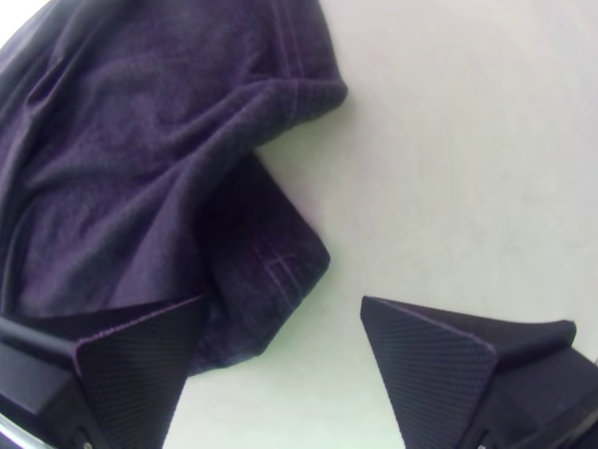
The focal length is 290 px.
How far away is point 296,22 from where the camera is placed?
0.121 meters

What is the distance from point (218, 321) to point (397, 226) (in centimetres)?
9.4

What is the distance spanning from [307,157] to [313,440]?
16.2 cm

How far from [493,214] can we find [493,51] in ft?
0.352

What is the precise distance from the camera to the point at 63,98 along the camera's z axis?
0.364 feet

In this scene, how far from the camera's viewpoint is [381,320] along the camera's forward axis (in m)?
0.094

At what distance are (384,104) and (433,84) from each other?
3.4 cm

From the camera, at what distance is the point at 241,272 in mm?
118

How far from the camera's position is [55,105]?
110 mm

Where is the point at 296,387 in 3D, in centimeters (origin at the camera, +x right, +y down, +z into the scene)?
(-0.1, 8.7, 13.6)

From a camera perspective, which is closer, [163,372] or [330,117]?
[163,372]

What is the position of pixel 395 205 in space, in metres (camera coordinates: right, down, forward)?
(0.046, -0.009, 0.132)

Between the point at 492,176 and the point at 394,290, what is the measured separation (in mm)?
85

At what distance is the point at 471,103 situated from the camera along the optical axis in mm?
130

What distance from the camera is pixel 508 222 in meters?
0.133

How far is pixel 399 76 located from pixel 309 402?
18.2 cm

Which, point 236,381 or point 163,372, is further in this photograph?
point 236,381

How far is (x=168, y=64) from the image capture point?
0.114 metres

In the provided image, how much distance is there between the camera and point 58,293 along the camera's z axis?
0.107m

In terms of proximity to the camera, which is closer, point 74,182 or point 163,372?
point 163,372

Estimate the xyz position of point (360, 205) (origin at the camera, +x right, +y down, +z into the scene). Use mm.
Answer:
(29, -9, 132)
